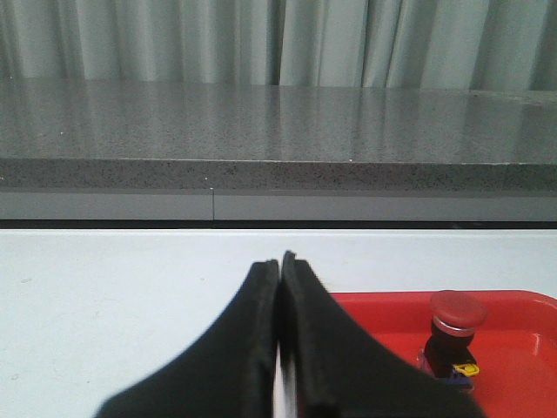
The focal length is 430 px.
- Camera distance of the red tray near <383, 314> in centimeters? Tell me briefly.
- The camera depth at the red tray near <383, 314> is 38.8cm.
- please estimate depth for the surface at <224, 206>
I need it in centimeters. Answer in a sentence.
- From the viewpoint of this photo, the surface at <224, 206> is 57.1cm away.
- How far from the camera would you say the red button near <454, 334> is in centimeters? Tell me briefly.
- The red button near <454, 334> is at a depth of 29.7cm.
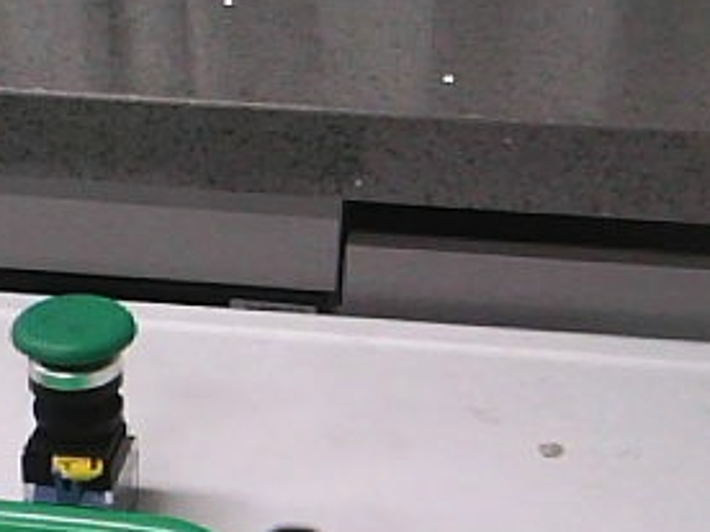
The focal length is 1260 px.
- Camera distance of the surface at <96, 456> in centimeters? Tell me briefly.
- The camera depth at the surface at <96, 456> is 38.7cm.
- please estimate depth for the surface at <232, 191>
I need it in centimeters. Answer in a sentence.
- From the viewpoint of this photo, the surface at <232, 191> is 53.0cm away.
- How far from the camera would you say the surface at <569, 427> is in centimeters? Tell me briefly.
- The surface at <569, 427> is at a depth of 49.0cm.
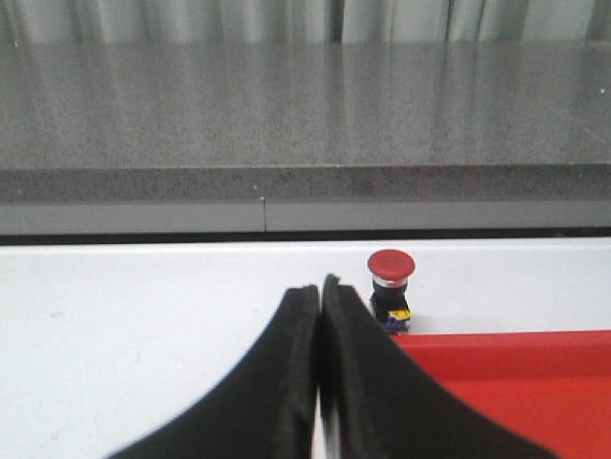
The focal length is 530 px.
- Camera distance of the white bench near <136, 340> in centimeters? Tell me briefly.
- The camera depth at the white bench near <136, 340> is 47.3cm.
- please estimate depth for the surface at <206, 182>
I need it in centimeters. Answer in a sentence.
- From the viewpoint of this photo, the surface at <206, 182> is 56.0cm away.
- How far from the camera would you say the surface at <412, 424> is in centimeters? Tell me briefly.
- The surface at <412, 424> is at a depth of 6.8cm.
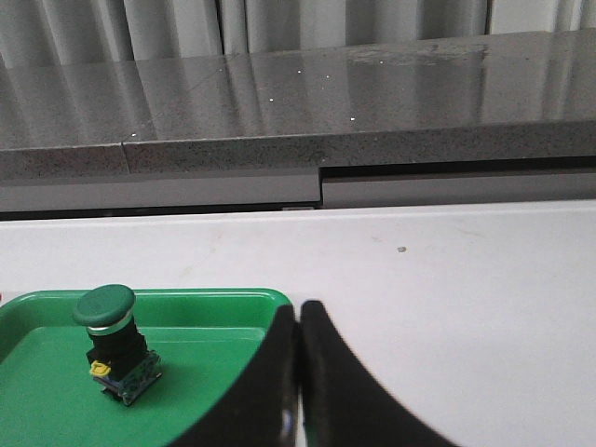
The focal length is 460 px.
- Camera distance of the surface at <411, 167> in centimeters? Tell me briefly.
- The camera depth at the surface at <411, 167> is 53.8cm.
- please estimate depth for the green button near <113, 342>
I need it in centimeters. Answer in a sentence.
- From the viewpoint of this photo, the green button near <113, 342> is 29.8cm away.
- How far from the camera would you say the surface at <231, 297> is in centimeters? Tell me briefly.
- The surface at <231, 297> is at a depth of 37.9cm.
